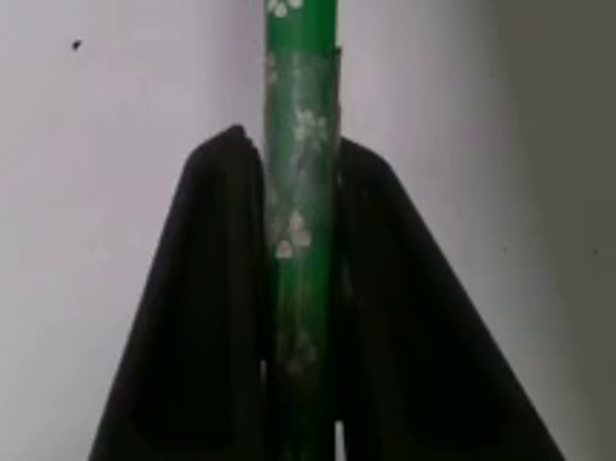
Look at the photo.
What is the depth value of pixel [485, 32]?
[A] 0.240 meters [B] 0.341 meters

[A] 0.240 meters

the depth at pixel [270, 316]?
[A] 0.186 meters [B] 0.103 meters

[B] 0.103 meters

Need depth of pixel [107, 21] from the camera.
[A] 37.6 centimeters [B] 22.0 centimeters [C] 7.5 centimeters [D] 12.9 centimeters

[B] 22.0 centimeters

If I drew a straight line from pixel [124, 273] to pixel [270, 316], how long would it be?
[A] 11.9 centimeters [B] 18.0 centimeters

[A] 11.9 centimeters

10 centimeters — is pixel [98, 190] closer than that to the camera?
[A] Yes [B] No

[B] No

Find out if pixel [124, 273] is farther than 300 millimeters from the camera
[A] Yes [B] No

[B] No

